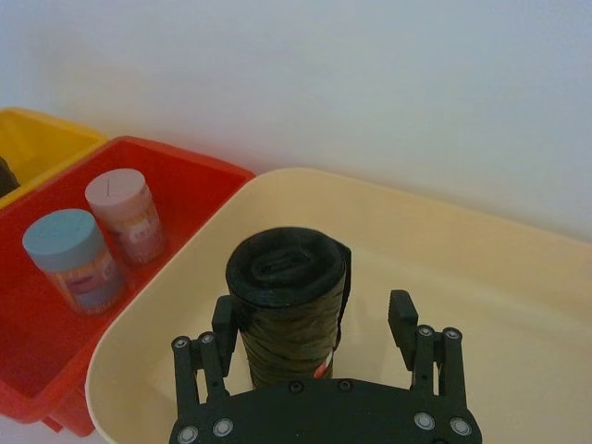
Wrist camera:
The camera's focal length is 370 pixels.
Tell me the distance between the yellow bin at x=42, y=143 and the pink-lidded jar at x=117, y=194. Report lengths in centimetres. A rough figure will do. approx. 24 centimetres
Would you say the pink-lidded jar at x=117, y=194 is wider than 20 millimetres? yes
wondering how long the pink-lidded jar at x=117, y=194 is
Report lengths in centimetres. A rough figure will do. approx. 9 centimetres
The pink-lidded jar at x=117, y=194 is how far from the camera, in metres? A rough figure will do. approx. 0.29 metres
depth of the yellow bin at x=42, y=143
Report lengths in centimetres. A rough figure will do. approx. 44 centimetres
